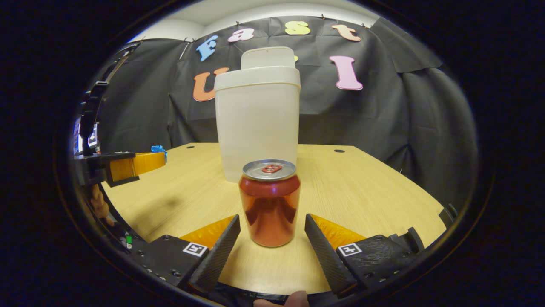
I need to know if pixel x=252, y=119 is closer than 0.4 m to the camera. Answer in JSON.
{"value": true}
From the camera, how far is pixel x=357, y=160? (Unit: m) Answer in JSON.
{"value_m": 0.476}
Does pixel x=336, y=199 lie farther from the camera than pixel x=390, y=157? Answer in JSON.
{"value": false}
Can you tell how far pixel x=311, y=137 is from the camera? (Unit: m) Answer in JSON.
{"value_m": 0.771}
Please determine how far apart pixel x=390, y=157 and pixel x=252, y=119 are. (Unit: m) Answer in JSON.
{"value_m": 0.900}
Report the point-to-point distance between pixel x=291, y=173 and pixel x=243, y=85. (Unit: m) Answer in JSON.
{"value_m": 0.246}
What is the depth value of pixel x=243, y=85? (Unit: m) Answer in JSON.
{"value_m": 0.246}
Give me the direct distance from pixel x=336, y=199 to pixel x=311, y=137. (Unit: m) Answer in JSON.
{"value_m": 0.585}
